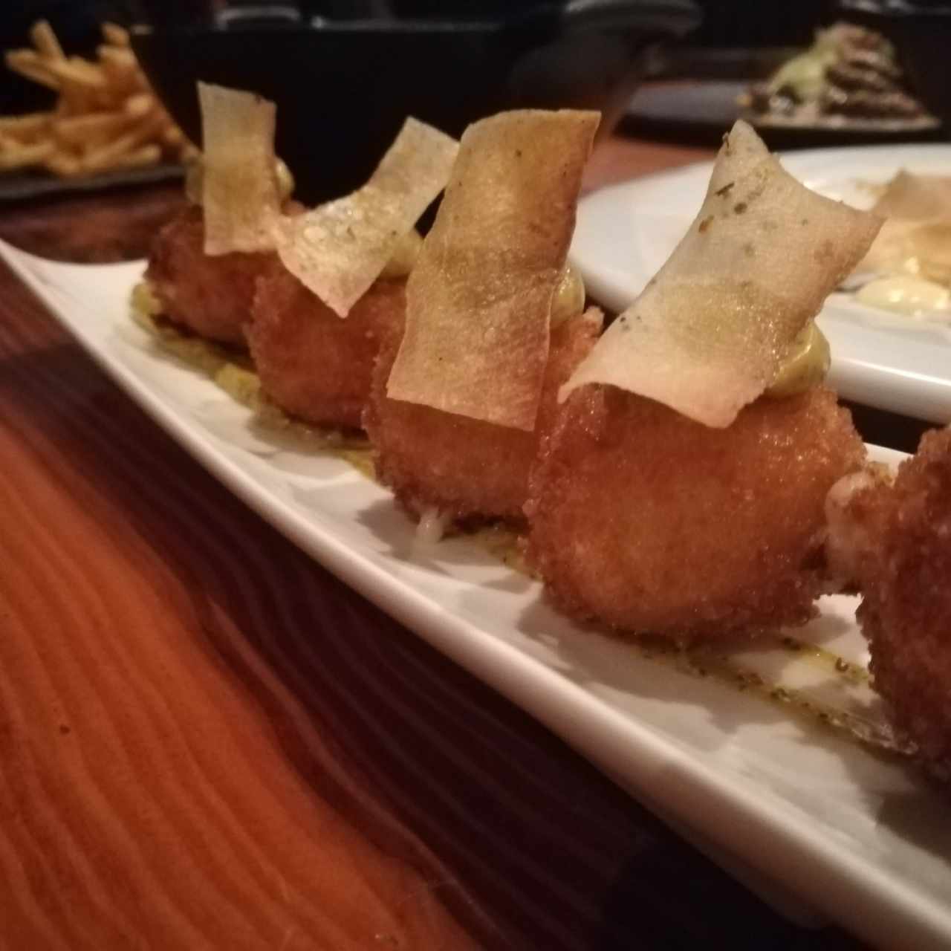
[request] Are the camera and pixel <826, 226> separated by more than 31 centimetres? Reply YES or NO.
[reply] NO
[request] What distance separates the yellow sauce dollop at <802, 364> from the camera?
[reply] 22.9 centimetres
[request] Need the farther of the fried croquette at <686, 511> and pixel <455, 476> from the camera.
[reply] pixel <455, 476>
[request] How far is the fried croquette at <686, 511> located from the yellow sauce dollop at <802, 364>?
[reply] 2.6 centimetres
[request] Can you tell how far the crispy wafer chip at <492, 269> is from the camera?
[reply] 25.7 centimetres
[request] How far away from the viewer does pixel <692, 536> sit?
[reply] 23.0 centimetres
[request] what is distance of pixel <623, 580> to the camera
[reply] 23.0 centimetres
